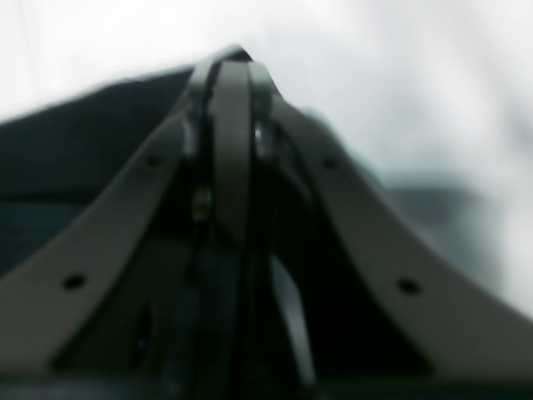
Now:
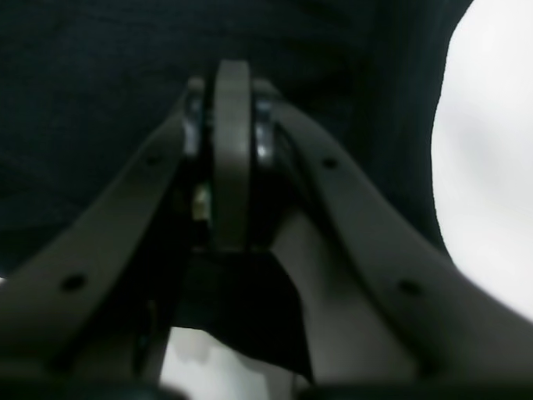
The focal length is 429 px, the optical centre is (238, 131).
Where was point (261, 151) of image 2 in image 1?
moved
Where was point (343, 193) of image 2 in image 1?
on the gripper
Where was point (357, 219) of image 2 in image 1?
on the gripper
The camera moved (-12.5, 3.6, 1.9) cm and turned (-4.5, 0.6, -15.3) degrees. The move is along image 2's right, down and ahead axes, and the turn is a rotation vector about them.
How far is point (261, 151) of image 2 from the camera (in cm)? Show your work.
In image 1: it moved, so can't triangulate
Depth by eye ≈ 9.5 cm
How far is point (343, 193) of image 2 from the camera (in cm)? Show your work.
In image 1: it moves with the camera, so can't triangulate
Depth by eye ≈ 7.7 cm
